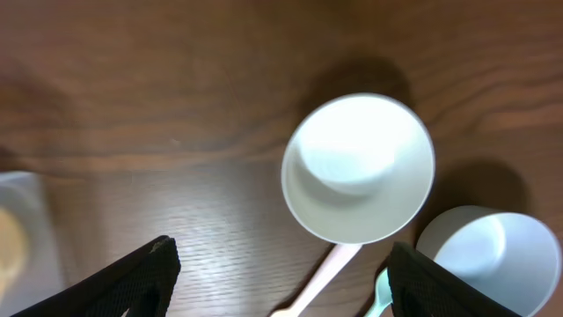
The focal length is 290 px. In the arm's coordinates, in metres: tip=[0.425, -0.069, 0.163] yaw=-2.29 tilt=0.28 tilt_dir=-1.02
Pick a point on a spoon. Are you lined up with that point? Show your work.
Spoon: at (343, 252)
Spot straight below the gripper: (263, 166)
Gap right in the image: about 0.078 m
Gap up in the image: about -0.087 m
Image right, in the arm's axes = (cos(yaw), sin(yaw)) = (cos(-2.29), sin(-2.29)) = (-0.659, -0.752)
Image up, in the arm's axes = (-sin(yaw), cos(yaw)) = (0.752, -0.659)
Move = gap right * image right + gap up * image up = 0.078 * (-0.659, -0.752) + (-0.087) * (0.752, -0.659) = (-0.117, -0.001) m
Target = tip + move = (0.425, -0.069) + (-0.117, -0.001) = (0.308, -0.070) m
Length of the move = sqrt((-0.117)^2 + (-0.001)^2) = 0.117 m
Lined up (within 0.02 m)? 0.117 >= 0.02, so no
